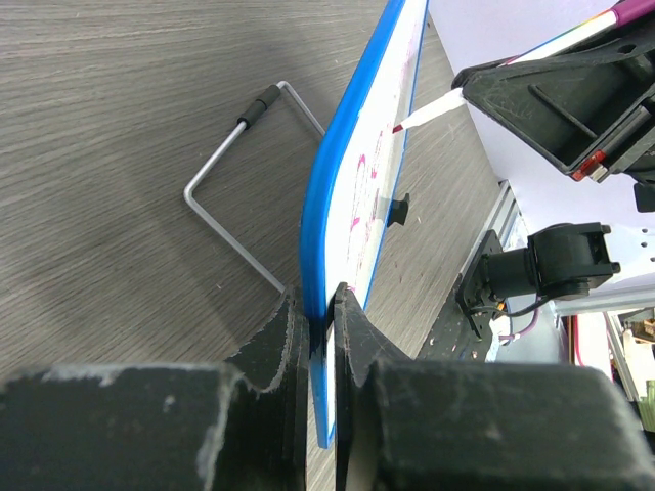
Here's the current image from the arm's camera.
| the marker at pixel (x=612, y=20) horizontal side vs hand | right |
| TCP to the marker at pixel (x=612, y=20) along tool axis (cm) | 14.7 |
